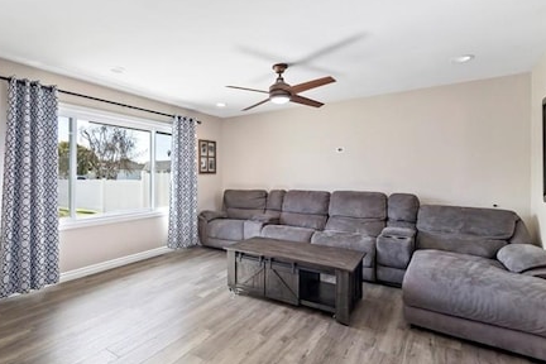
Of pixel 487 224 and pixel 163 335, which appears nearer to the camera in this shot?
pixel 163 335

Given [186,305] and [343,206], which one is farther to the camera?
[343,206]

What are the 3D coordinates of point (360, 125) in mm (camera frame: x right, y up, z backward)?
(1301, 880, -4943)

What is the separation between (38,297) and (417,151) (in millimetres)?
5036

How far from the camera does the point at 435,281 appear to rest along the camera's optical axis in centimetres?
268

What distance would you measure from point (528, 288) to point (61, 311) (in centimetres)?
379

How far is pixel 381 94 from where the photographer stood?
4738 millimetres

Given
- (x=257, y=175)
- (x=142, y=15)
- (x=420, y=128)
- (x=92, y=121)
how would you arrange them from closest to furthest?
(x=142, y=15), (x=92, y=121), (x=420, y=128), (x=257, y=175)

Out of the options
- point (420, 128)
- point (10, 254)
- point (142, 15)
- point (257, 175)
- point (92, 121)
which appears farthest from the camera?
point (257, 175)

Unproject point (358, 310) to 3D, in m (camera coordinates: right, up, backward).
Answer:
(0.79, -1.25, -3.16)

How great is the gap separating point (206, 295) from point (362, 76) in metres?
3.12

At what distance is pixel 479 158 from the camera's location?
4297 millimetres

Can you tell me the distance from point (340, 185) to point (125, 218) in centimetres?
338

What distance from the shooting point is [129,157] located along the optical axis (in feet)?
14.2

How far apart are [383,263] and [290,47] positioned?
270 centimetres

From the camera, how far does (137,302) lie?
9.55 feet

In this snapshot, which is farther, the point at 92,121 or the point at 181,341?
the point at 92,121

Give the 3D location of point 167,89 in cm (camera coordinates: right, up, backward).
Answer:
(-149, 130, -402)

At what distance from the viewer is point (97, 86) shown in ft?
11.9

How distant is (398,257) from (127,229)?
3.57 m

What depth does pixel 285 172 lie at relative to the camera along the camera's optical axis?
559 centimetres

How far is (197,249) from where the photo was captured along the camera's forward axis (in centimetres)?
509

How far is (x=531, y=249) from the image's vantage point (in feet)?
9.87
